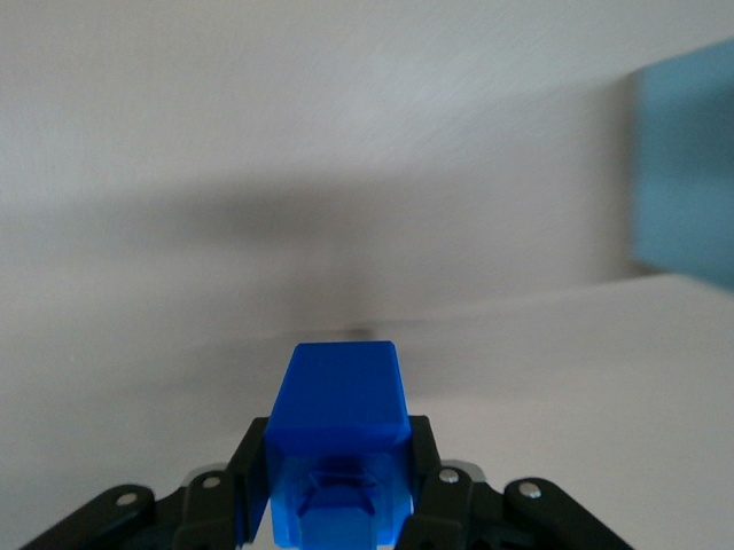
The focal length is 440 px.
Distance of the pale blurred block at pixel <687, 177> from the lens (cm)?
17.1cm

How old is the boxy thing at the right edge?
Can't tell its age from a photo.

How far away does point <240, 502> sit from the point where this was shot (cm)?
11.1cm

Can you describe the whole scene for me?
The background is plain and off-white, with soft, blurry shadows across it. Black gripper parts with visible screw heads come in from the bottom, with a bright blue piece between them. A light blue, flat-sided object is partly in view on the right.

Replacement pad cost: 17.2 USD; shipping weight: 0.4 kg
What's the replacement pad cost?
The replacement pad costs 17.2 USD.

Based on this photo, what's the distance between the pale blurred block at pixel <687, 177> and point <216, 458> (cm)?
26.3cm

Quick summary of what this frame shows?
A black gripper with a bright blue piece at its centre is in front of a plain whitish surface, with a light blue boxy object cut off at the right edge.

How far does point <523, 425> lie from the point of view of this shot (cm)?
24.4cm

